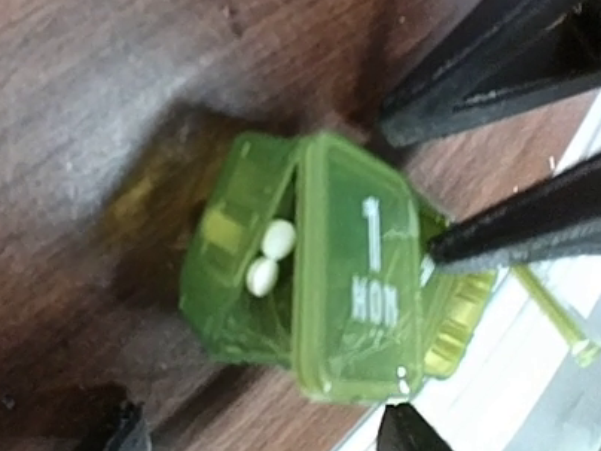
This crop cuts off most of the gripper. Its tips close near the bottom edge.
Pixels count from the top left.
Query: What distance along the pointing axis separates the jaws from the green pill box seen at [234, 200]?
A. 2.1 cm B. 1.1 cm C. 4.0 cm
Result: B.
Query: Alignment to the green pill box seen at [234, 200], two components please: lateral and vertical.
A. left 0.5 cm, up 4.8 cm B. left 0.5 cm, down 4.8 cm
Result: A.
